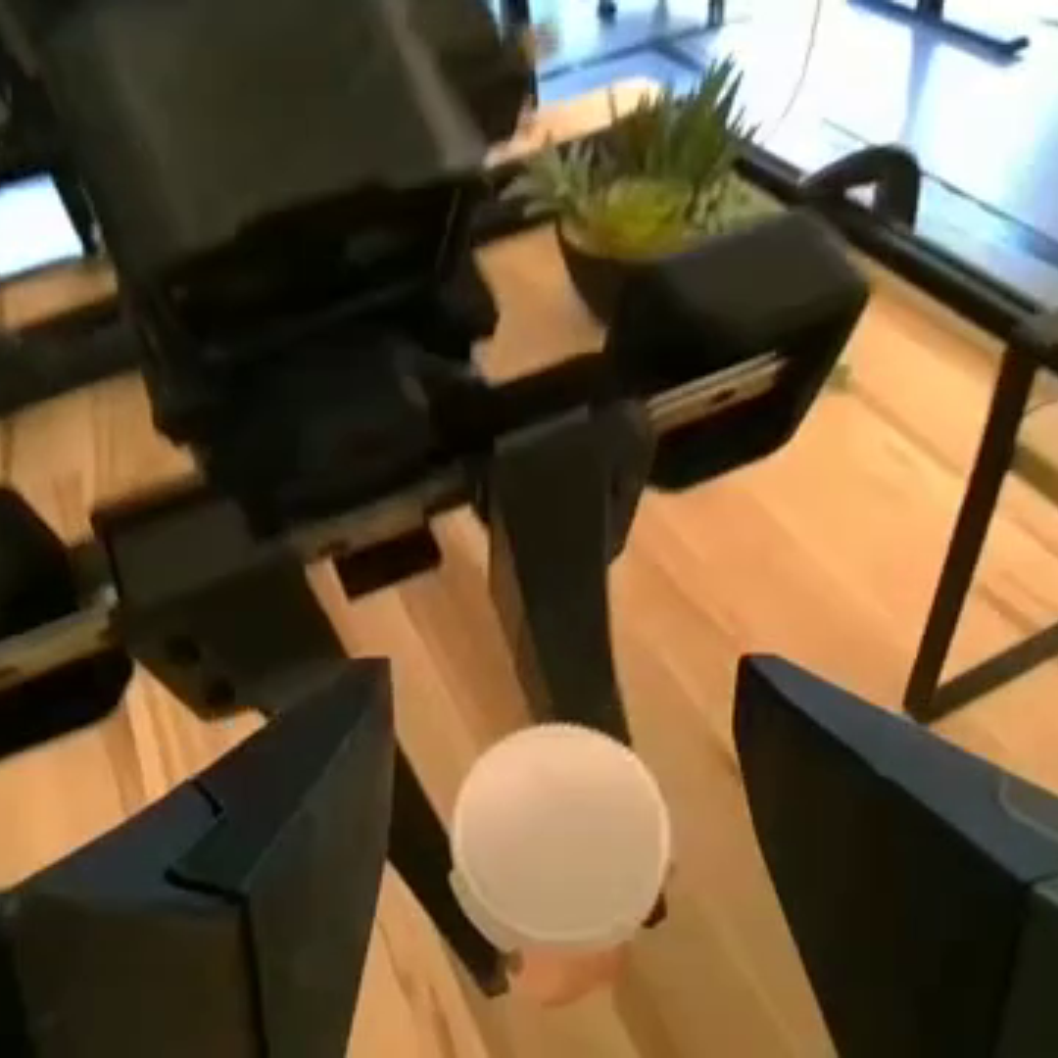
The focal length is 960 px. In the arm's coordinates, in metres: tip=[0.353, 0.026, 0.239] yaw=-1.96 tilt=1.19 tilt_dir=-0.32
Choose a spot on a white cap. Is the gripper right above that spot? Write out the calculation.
White cap: at (559, 818)
Spot straight below the gripper: (594, 774)
Offset right in the picture ≈ -0.005 m
Offset up in the picture ≈ -0.005 m
Picture right, in the arm's axes = (cos(yaw), sin(yaw)) = (cos(-1.96), sin(-1.96)) = (-0.379, -0.925)
Picture up, in the arm's axes = (-sin(yaw), cos(yaw)) = (0.925, -0.379)
Move = offset right * picture right + offset up * picture up = -0.005 * (-0.379, -0.925) + (-0.005) * (0.925, -0.379) = (-0.003, 0.007) m
Target = tip + move = (0.353, 0.026) + (-0.003, 0.007) = (0.350, 0.033) m
Length of the move = sqrt((-0.003)^2 + 0.007^2) = 0.008 m
Lined up (within 0.02 m)? 0.008 < 0.02, so yes
